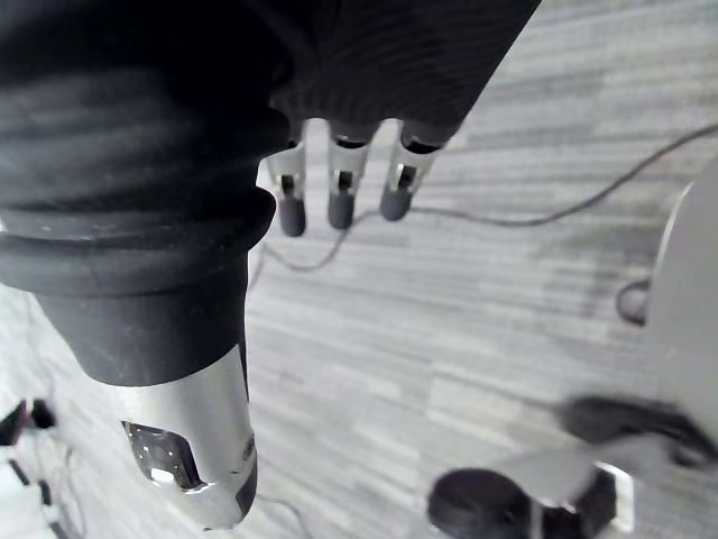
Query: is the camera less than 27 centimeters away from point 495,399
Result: No
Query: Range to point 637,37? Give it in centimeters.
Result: 47.1 centimeters
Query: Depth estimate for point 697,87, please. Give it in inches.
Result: 17.2 inches
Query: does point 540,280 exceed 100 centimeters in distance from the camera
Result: No
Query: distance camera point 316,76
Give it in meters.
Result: 0.062 meters
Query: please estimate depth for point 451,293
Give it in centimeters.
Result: 65.2 centimeters
